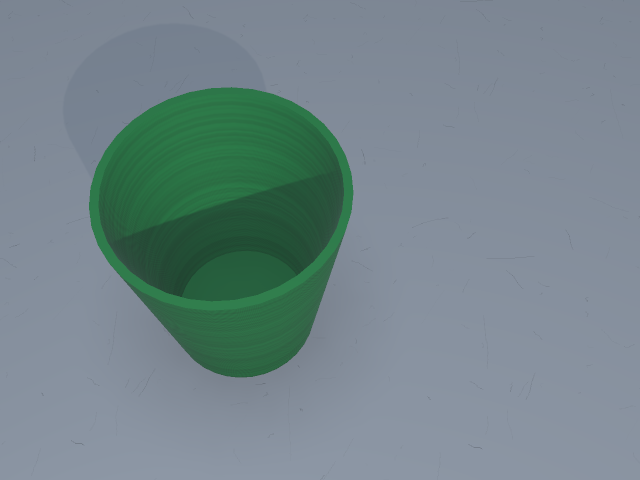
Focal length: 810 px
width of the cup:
0.083 meters
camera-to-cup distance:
0.336 meters
